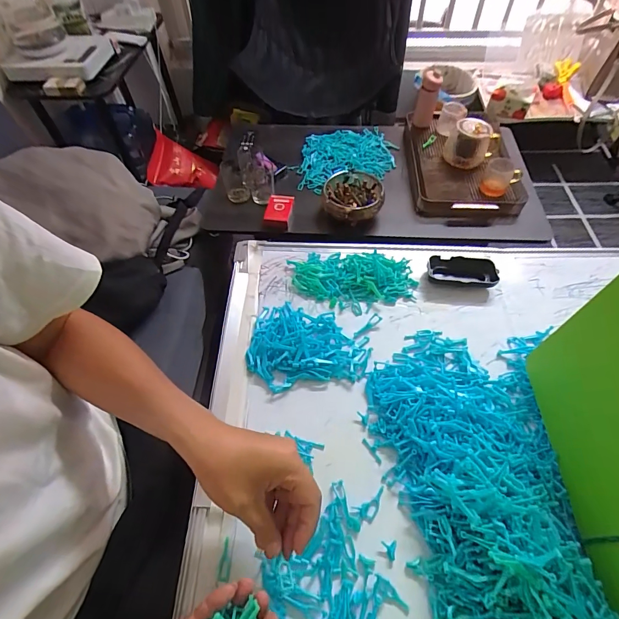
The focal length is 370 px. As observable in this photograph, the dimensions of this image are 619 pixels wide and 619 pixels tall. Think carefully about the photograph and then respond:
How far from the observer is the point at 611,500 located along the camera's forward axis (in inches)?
17.92

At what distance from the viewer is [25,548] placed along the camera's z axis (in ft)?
1.02

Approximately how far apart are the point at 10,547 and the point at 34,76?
1.32 meters

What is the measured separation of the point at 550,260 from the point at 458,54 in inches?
56.16

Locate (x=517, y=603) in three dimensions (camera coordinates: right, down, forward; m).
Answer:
(0.193, 0.273, 0.344)

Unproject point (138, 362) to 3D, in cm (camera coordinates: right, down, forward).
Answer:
(-18.4, 5.7, 39.7)

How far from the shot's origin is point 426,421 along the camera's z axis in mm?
451

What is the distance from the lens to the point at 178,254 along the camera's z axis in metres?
0.91

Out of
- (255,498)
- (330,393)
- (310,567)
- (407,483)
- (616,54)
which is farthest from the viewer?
(616,54)

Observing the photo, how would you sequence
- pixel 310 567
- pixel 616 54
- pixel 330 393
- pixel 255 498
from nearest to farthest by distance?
pixel 255 498 < pixel 310 567 < pixel 330 393 < pixel 616 54

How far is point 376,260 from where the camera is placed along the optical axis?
599mm

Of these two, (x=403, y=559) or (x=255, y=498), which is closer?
(x=255, y=498)

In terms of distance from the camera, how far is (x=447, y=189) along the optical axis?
887mm

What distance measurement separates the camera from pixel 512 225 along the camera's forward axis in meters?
0.83

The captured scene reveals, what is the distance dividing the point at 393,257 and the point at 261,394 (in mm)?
319

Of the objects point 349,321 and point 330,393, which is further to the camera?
point 349,321

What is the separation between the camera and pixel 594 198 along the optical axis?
147.0cm

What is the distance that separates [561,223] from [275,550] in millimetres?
1524

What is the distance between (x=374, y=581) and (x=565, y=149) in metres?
1.79

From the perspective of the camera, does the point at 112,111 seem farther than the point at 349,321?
Yes

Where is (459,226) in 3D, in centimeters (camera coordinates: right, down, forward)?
(33.9, -18.7, 83.7)

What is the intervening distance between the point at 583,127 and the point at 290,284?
1.51m

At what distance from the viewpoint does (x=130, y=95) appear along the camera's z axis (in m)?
1.70
